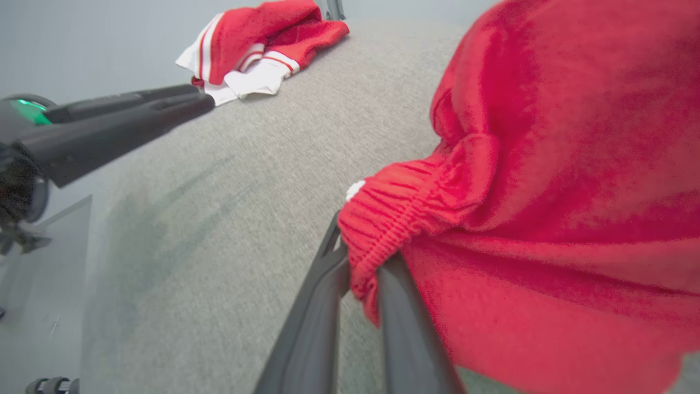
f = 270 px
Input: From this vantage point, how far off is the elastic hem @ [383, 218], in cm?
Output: 8.3
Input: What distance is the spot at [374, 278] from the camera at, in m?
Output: 0.077
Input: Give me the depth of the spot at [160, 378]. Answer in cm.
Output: 12.5
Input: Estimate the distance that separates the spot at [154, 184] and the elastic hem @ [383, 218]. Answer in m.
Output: 0.237
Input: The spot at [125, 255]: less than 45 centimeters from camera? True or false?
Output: true
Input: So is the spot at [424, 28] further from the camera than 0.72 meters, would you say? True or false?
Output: false
